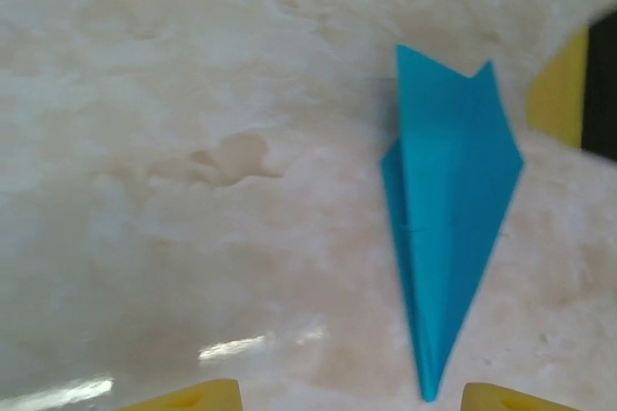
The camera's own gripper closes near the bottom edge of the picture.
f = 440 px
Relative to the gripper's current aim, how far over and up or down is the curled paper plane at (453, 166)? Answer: right 5.8 cm, then up 0.1 cm
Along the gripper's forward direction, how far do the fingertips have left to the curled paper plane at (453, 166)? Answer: 17.8 cm
